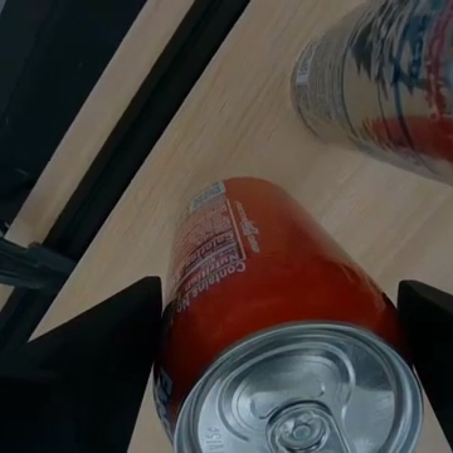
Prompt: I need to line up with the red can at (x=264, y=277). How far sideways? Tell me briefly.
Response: 0.8 centimeters left, approximately.

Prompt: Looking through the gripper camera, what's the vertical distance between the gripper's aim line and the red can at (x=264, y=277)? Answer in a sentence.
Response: It's 1.7 centimeters up.

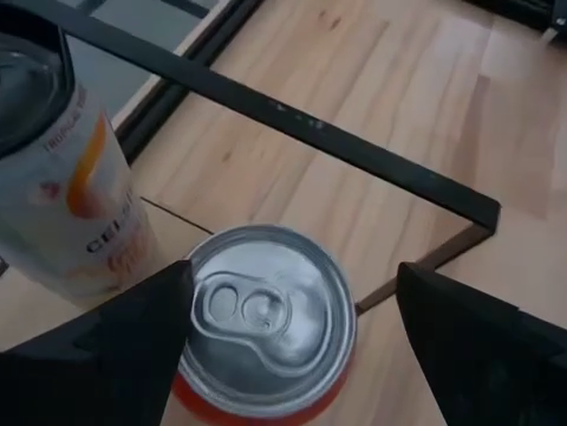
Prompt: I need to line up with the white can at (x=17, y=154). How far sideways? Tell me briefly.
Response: 6.8 centimeters left, approximately.

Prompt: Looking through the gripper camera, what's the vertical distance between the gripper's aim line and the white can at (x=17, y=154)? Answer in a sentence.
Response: It's 3.9 centimeters up.

